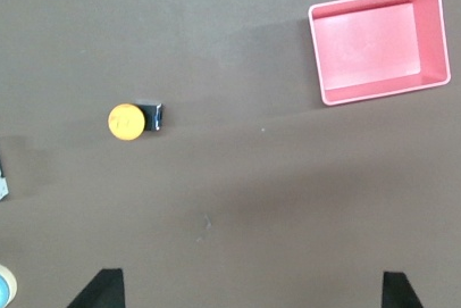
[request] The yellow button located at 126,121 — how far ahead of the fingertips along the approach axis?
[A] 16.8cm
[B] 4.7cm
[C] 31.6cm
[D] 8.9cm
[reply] C
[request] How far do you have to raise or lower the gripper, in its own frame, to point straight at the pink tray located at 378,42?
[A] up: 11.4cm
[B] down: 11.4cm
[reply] A
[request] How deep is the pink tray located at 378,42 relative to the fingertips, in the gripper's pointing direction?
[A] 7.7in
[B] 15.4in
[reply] B
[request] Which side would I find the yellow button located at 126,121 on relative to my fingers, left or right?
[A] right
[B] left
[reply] B
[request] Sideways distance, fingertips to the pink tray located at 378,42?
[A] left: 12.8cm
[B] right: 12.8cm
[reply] B
